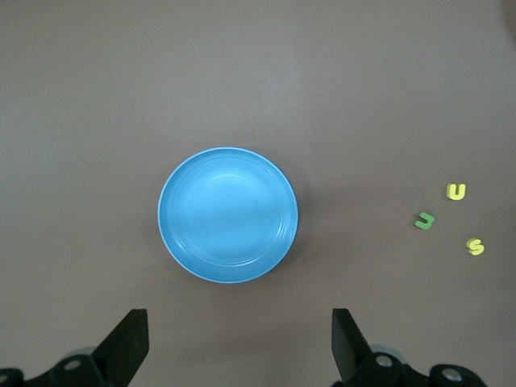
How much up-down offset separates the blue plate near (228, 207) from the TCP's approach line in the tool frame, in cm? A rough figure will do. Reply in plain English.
Moving 2 cm up aligns it.

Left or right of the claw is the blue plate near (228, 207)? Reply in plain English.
From what I can see, left.

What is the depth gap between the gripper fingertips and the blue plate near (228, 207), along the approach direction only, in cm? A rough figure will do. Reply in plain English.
30 cm more.

